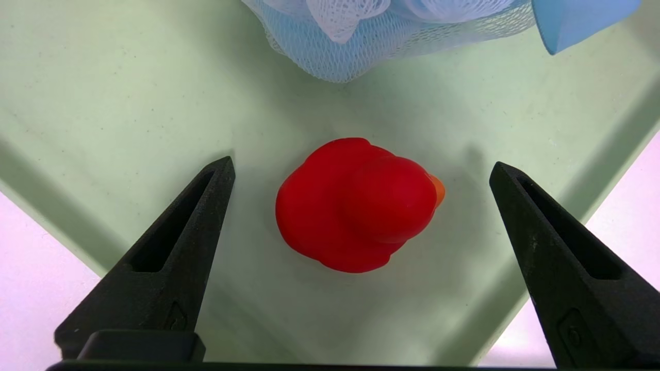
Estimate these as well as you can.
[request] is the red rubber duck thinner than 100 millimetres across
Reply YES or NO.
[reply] YES
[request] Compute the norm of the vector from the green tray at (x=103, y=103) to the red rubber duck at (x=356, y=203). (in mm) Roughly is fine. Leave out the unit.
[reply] 101
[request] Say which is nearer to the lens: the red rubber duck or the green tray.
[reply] red rubber duck
